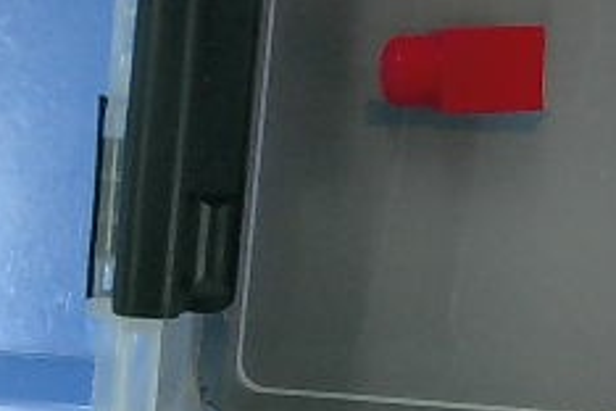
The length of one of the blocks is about 6.0 cm.
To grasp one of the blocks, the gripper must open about 3.1 cm.
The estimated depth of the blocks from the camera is 44.0 cm.
